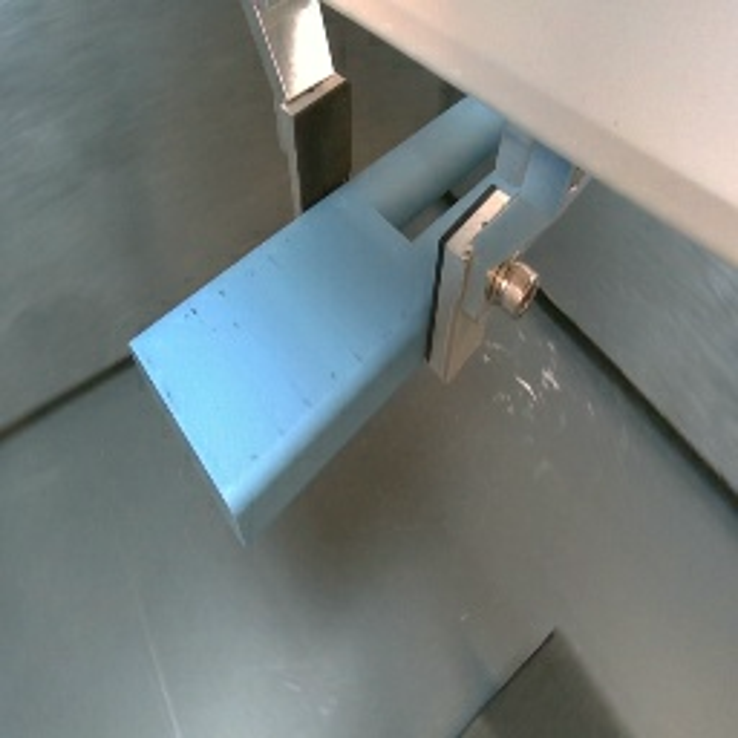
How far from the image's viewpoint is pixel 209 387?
0.366ft

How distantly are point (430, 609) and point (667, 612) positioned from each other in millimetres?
106

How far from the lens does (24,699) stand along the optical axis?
0.594ft

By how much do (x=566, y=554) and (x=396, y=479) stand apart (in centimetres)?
8.4

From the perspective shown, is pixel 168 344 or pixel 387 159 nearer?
pixel 168 344

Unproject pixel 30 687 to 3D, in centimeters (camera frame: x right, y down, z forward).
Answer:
(-13.5, 9.8, 18.3)

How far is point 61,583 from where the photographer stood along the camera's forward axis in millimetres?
201

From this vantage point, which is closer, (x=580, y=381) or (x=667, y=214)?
(x=667, y=214)

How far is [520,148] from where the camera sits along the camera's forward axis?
0.110 meters

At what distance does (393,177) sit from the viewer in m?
0.155

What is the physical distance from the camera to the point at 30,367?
0.229 m

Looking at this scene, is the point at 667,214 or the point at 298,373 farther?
the point at 298,373

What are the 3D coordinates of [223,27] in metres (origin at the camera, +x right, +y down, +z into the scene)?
(-0.077, -0.145, 0.251)

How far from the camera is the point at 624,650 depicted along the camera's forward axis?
0.192 m

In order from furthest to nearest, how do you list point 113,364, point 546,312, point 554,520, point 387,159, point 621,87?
point 546,312 > point 113,364 > point 554,520 > point 387,159 > point 621,87

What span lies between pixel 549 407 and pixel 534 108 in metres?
0.197

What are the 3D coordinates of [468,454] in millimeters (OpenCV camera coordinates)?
(56, 33, 233)

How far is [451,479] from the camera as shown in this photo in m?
0.227

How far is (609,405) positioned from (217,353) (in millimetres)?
219

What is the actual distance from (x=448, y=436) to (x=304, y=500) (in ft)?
0.258

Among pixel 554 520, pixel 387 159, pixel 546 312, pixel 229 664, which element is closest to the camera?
pixel 387 159

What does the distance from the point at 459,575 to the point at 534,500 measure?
0.162 feet

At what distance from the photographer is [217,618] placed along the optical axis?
0.196 metres
